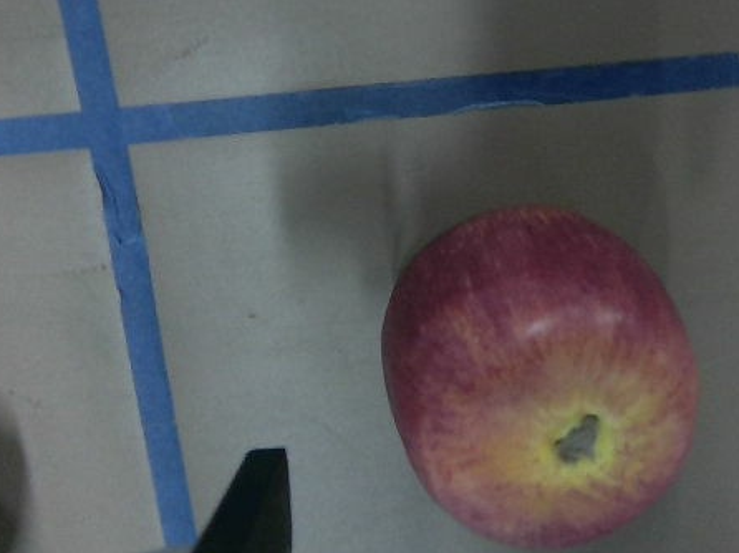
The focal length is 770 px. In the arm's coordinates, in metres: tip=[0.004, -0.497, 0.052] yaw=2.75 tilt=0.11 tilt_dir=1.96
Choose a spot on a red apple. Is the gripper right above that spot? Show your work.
Red apple: at (540, 370)
Going straight down, the gripper lands at: (514, 449)
Offset right in the picture ~ 0.006 m
Offset up in the picture ~ 0.018 m
Picture right, in the arm's axes = (cos(yaw), sin(yaw)) = (cos(2.75), sin(2.75)) = (-0.924, 0.382)
Picture up, in the arm's axes = (-sin(yaw), cos(yaw)) = (-0.382, -0.924)
Move = offset right * picture right + offset up * picture up = 0.006 * (-0.924, 0.382) + 0.018 * (-0.382, -0.924) = (-0.012, -0.014) m
Goal = tip + move = (0.004, -0.497) + (-0.012, -0.014) = (-0.008, -0.511) m
Distance to move = sqrt((-0.012)**2 + (-0.014)**2) = 0.018 m
Lined up (within 0.02 m)? 0.018 < 0.02, so yes
